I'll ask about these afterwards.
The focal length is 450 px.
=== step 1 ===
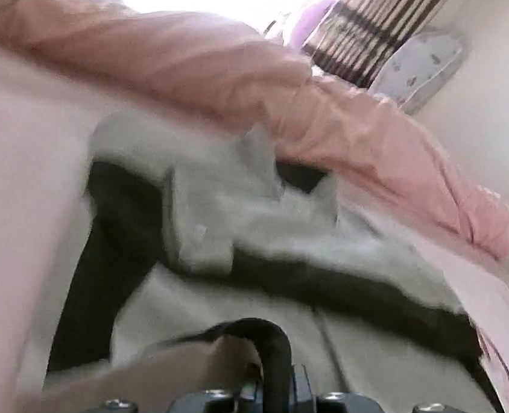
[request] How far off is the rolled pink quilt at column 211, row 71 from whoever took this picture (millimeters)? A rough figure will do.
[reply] About 777 millimetres.
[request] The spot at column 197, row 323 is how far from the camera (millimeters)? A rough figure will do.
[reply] About 328 millimetres.
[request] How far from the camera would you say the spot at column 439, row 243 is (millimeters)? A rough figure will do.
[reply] About 945 millimetres.
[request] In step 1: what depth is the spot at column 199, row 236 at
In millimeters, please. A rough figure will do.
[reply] About 431 millimetres.
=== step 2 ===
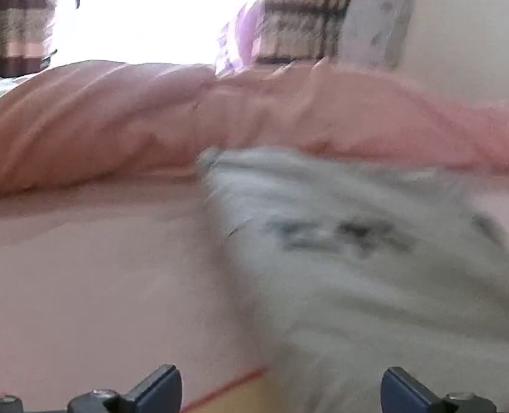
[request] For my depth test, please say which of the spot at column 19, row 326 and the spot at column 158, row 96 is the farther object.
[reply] The spot at column 158, row 96.
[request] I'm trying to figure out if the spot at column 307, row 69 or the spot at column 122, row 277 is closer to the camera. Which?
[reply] The spot at column 122, row 277.
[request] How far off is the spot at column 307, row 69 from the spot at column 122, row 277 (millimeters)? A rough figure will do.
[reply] About 636 millimetres.
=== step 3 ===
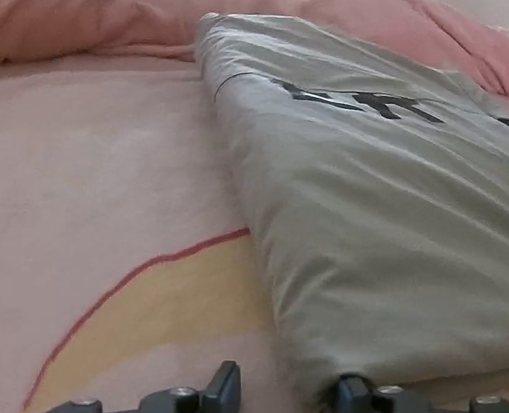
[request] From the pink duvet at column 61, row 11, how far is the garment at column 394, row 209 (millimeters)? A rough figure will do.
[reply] About 487 millimetres.
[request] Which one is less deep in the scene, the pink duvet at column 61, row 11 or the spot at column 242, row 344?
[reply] The spot at column 242, row 344.
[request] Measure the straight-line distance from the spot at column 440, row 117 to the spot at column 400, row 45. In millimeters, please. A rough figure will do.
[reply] About 441 millimetres.
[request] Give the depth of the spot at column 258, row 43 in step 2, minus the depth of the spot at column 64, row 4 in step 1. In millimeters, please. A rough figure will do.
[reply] 1592 millimetres.
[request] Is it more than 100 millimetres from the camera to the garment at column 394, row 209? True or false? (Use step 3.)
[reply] True.
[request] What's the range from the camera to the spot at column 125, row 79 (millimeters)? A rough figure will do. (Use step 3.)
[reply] About 443 millimetres.
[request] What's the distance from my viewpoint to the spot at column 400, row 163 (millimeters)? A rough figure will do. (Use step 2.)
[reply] About 759 millimetres.
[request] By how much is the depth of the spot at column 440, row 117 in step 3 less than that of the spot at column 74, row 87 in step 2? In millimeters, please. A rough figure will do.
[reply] 303 millimetres.
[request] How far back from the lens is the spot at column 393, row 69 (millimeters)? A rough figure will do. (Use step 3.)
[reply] About 366 millimetres.
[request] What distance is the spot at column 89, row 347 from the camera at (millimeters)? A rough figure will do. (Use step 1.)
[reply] About 272 millimetres.
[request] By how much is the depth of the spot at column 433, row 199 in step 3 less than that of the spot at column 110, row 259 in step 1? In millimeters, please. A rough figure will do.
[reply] 141 millimetres.
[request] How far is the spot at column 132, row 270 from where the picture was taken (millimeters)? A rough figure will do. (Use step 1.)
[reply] About 346 millimetres.
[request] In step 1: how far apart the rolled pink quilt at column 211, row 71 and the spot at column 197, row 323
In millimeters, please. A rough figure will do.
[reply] About 559 millimetres.
